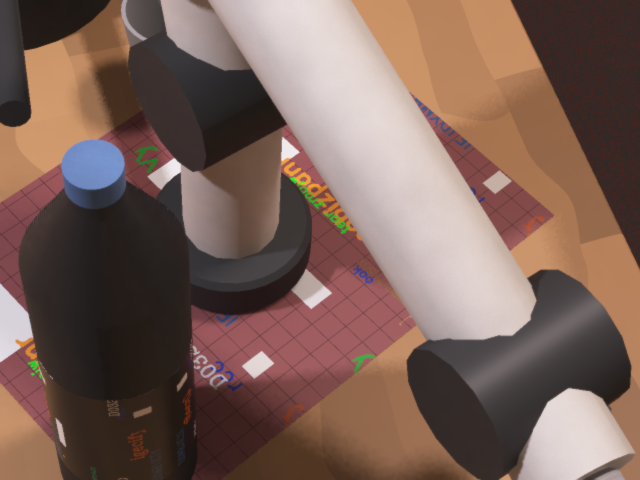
The range from the camera to pixel 185,176 is 1018 mm.
Comparing pixel 59,403 with pixel 406,319, the nearer to the camera is pixel 59,403.
The distance between the lens and pixel 400,294 is 874 mm.
Between the bottle near 112,323 and pixel 45,424, the more distant from the lens is pixel 45,424.
The distance from the camera to pixel 287,199 is 1096 mm.
Along the camera's viewing axis, pixel 153,219 is 804 mm out.
